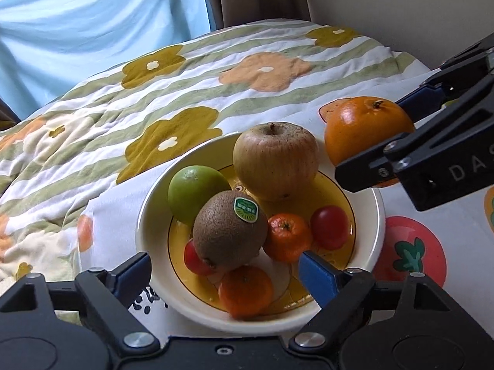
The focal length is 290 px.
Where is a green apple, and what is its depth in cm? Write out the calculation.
Location: (193, 185)
Edges: (171, 211), (215, 170)
Apparent span = sqrt((215 - 171)**2 + (211 - 170)**2) = 60 px
Actual span ~ 5.0 cm
Depth = focal length * actual span / apparent span = 290 * 5.0 / 60 = 24.2 cm
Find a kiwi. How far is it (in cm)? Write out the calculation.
Location: (226, 241)
Edges: (200, 210), (259, 250)
Apparent span = sqrt((259 - 200)**2 + (250 - 210)**2) = 71 px
Actual span ~ 4.7 cm
Depth = focal length * actual span / apparent span = 290 * 4.7 / 71 = 19.2 cm
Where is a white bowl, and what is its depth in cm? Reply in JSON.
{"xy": [215, 154], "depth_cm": 28.8}
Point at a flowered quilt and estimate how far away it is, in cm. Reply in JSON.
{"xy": [1, 203], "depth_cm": 68.3}
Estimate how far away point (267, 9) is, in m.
1.301
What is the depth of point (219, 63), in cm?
92.9
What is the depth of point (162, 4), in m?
1.244
